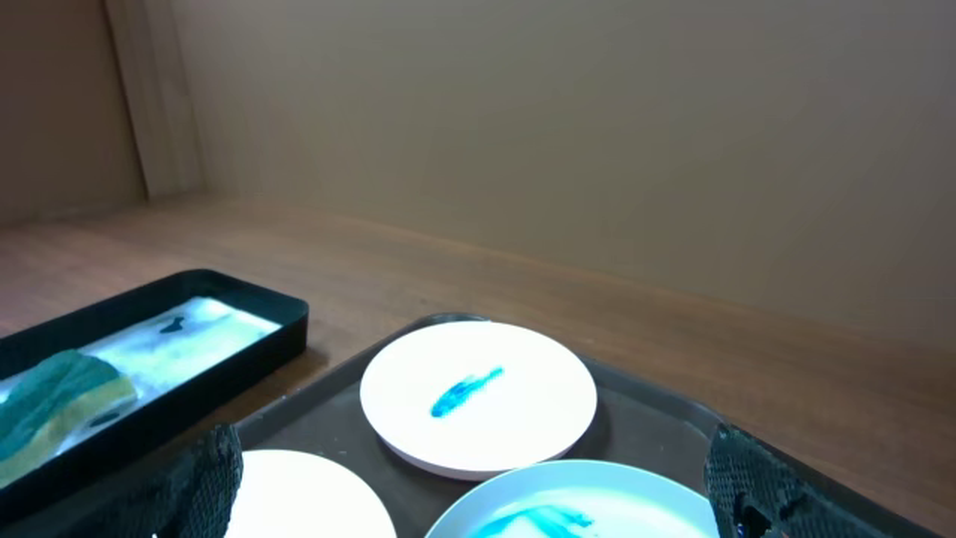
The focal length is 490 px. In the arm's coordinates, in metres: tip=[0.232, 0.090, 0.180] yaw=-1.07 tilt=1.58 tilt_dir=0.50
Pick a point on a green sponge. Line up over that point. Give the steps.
Green sponge: pixel (70, 389)
Spot straight below the gripper: below the image
Error right in the image ~ -0.292 m
Error up in the image ~ 0.212 m
Image right, in the arm's axes = (cos(yaw), sin(yaw)) = (cos(-1.07), sin(-1.07)) = (0.480, -0.877)
Image up, in the arm's axes = (-sin(yaw), cos(yaw)) = (0.877, 0.480)
Move = error right * image right + error up * image up = -0.292 * (0.480, -0.877) + 0.212 * (0.877, 0.480) = (0.046, 0.358) m
Goal = tip + move = (0.232, 0.090) + (0.046, 0.358) = (0.278, 0.448) m
Length of the move = sqrt(0.046**2 + 0.358**2) = 0.361 m
Lined up before moving (within 0.02 m)? 0.361 >= 0.02, so no
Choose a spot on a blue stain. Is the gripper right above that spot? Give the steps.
Blue stain: pixel (459, 393)
Spot straight below the gripper: below the image
Error right in the image ~ -0.007 m
Error up in the image ~ 0.252 m
Image right, in the arm's axes = (cos(yaw), sin(yaw)) = (cos(-1.07), sin(-1.07)) = (0.480, -0.877)
Image up, in the arm's axes = (-sin(yaw), cos(yaw)) = (0.877, 0.480)
Move = error right * image right + error up * image up = -0.007 * (0.480, -0.877) + 0.252 * (0.877, 0.480) = (0.218, 0.127) m
Goal = tip + move = (0.232, 0.090) + (0.218, 0.127) = (0.450, 0.217) m
Length of the move = sqrt(0.218**2 + 0.127**2) = 0.252 m
Lined up (within 0.02 m)? 0.252 >= 0.02, so no
